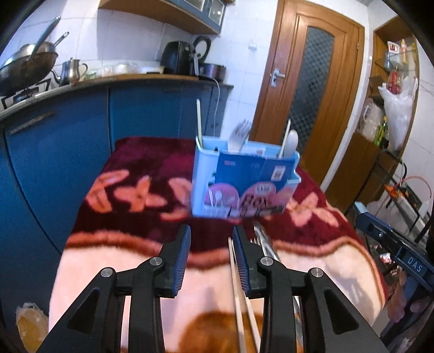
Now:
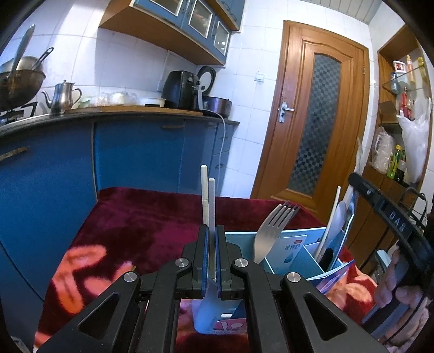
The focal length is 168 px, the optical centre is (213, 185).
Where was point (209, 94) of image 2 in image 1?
[204, 61]
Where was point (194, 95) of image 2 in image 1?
[190, 62]
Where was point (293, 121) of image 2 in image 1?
[284, 86]
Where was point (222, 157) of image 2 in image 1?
[216, 117]
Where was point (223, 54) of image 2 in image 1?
[218, 24]
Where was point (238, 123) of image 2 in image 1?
[232, 86]
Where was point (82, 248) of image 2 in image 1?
[111, 172]
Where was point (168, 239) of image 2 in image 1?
[173, 163]
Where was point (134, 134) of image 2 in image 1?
[140, 96]
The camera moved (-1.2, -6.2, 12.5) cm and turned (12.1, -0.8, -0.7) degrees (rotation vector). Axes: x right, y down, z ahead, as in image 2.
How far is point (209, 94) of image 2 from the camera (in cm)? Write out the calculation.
Match in image 1: (204, 61)
Lens distortion: too large to triangulate
Depth ≈ 141.7 cm
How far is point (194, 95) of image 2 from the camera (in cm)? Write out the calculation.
Match in image 1: (190, 62)
Lens distortion: too large to triangulate
Depth ≈ 96.8 cm
